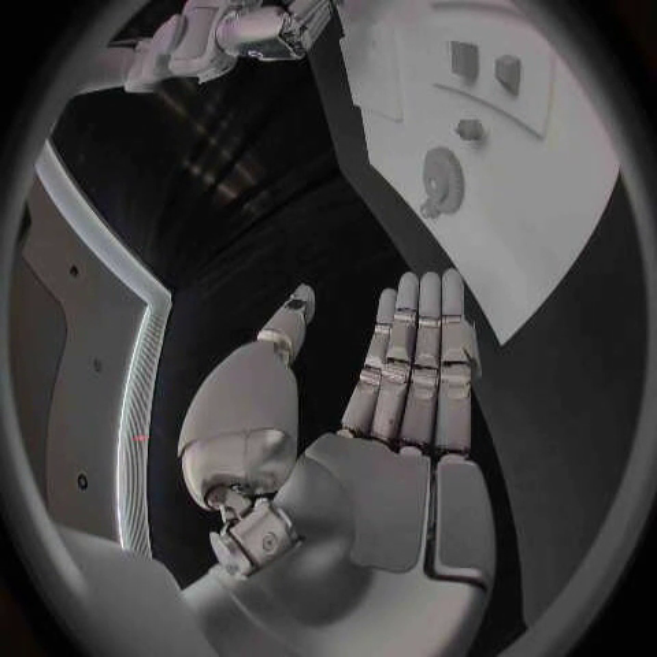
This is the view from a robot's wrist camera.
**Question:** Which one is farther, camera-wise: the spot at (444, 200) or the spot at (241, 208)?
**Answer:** The spot at (241, 208)

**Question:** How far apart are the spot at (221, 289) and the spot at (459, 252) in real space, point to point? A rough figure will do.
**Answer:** 124 centimeters

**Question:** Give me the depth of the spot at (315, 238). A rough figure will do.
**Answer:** 95 centimeters

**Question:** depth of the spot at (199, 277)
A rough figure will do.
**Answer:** 122 centimeters

